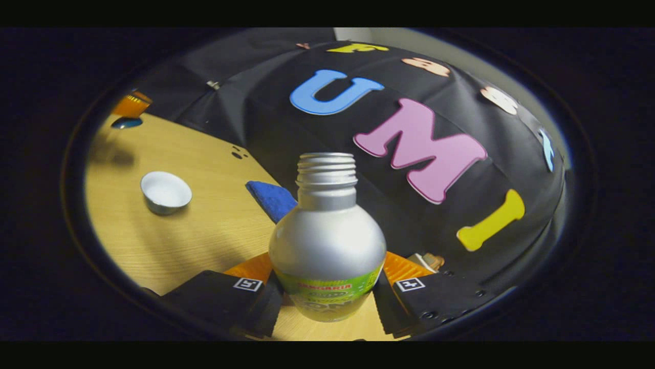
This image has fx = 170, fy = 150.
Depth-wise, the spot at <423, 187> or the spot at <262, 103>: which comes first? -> the spot at <423, 187>
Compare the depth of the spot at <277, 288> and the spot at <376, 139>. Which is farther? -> the spot at <376, 139>
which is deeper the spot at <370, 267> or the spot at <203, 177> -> the spot at <203, 177>
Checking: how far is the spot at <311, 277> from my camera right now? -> about 7.1 cm
